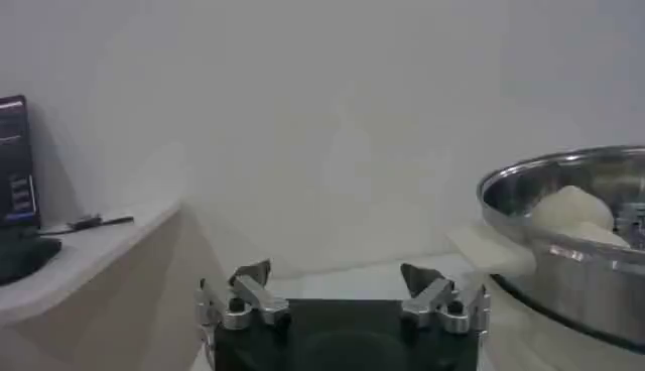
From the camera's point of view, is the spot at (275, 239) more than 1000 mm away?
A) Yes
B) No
B)
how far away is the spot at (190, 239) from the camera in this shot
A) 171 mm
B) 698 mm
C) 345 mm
B)
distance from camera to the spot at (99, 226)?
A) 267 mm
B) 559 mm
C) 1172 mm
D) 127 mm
B)
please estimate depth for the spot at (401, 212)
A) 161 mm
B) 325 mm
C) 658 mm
C)
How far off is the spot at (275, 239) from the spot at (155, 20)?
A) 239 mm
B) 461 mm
B)
